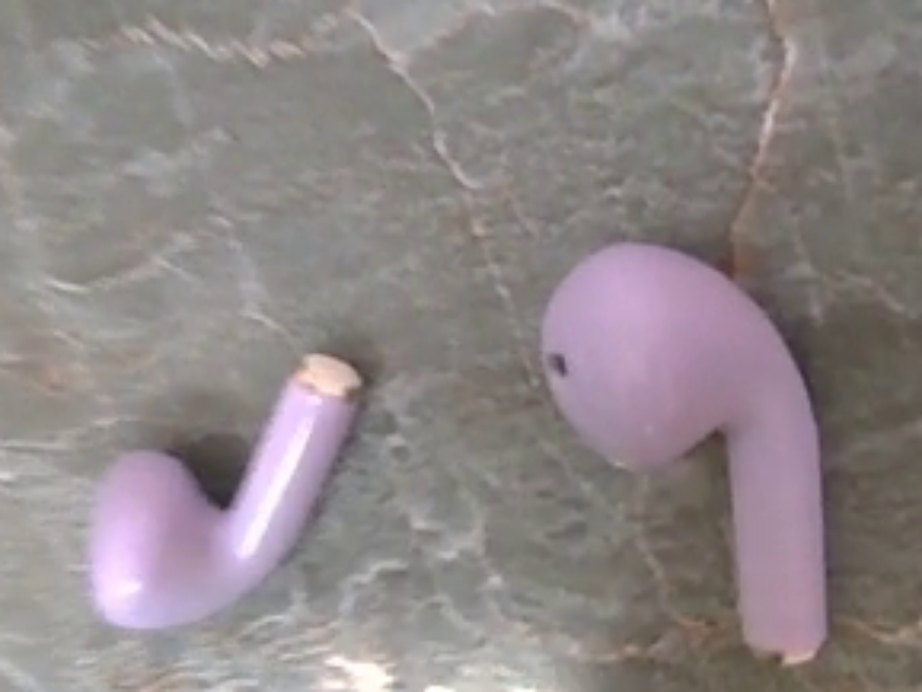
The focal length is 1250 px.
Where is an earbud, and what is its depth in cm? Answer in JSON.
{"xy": [665, 361], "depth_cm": 8.2}
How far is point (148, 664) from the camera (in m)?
0.129
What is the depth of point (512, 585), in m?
0.106
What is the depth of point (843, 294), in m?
0.087
